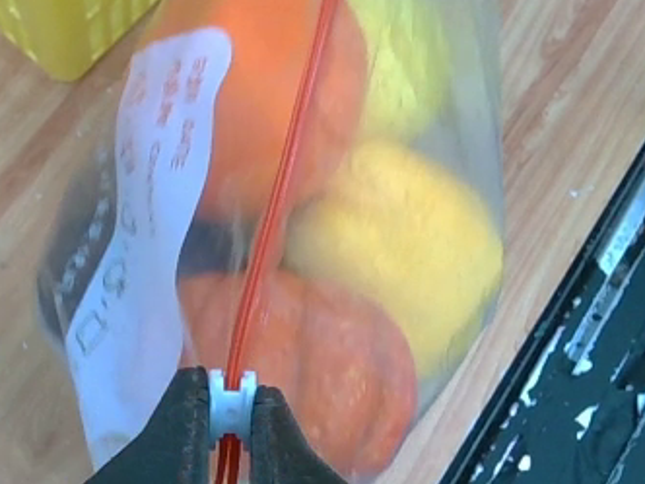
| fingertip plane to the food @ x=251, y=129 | 7.3 centimetres |
